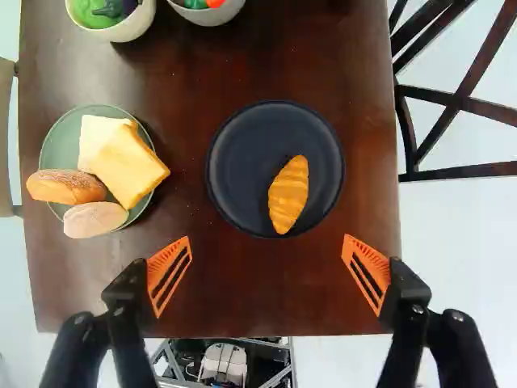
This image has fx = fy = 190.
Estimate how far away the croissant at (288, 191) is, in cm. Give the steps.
True span ≈ 12.1 cm
Edges: (288, 162), (288, 230)
Apparent span = 230 − 162 = 68 px
Depth = focal length × true span ÷ apparent span = 190 × 12.1 ÷ 68 = 33.8 cm
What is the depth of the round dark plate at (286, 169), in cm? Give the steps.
True span ≈ 25.7 cm
Edges: (206, 169), (344, 169)
Apparent span = 344 − 206 = 138 px
Depth = focal length × true span ÷ apparent span = 190 × 25.7 ÷ 138 = 35.4 cm
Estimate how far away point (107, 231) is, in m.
0.360
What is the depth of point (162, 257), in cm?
14.3
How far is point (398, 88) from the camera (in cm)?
57.4
